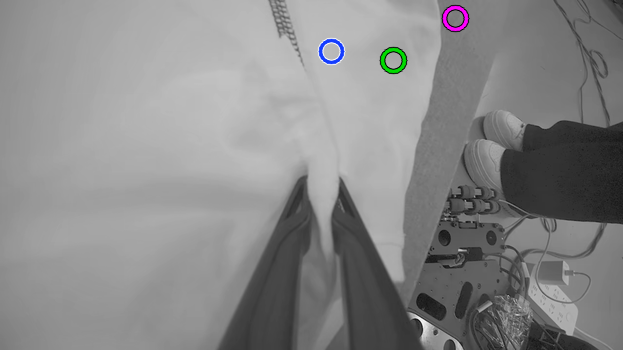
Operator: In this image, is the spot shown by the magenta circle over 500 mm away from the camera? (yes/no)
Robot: No
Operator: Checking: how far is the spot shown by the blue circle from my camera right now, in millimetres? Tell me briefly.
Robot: 153 mm, roughly.
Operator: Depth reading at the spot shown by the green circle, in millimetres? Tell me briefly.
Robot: Estimated at 162 mm.
